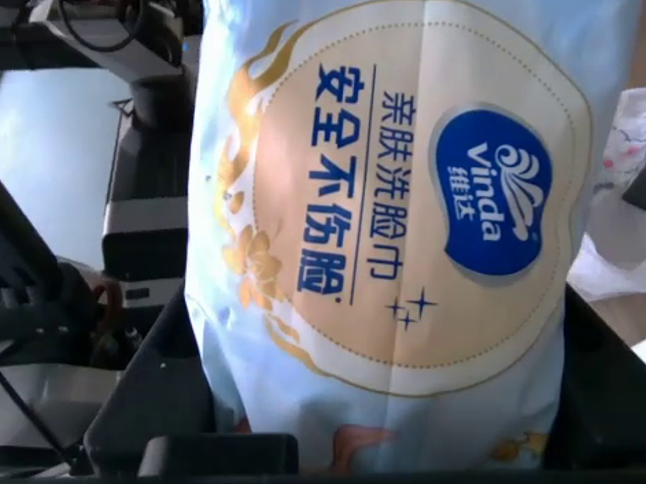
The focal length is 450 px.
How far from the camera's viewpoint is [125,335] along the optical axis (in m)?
0.478

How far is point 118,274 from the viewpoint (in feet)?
1.798

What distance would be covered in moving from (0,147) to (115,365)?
1843mm

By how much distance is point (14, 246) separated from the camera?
1.057 ft

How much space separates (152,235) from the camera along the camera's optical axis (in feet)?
1.807

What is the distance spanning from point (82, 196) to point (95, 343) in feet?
4.638

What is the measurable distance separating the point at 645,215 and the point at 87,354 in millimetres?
630

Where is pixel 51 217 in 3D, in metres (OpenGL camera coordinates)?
(-0.982, 0.089, -1.601)

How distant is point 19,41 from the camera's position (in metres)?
0.517

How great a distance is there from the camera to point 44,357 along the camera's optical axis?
422 millimetres

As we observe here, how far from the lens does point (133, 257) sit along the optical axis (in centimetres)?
54.8

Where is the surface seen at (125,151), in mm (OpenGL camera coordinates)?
(-275, 126, -618)

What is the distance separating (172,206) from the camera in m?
0.576

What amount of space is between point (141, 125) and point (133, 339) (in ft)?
1.048

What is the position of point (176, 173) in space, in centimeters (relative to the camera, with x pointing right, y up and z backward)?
(-19.9, 9.3, -60.5)

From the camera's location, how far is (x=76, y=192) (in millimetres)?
1668

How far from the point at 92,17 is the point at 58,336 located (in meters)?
0.351
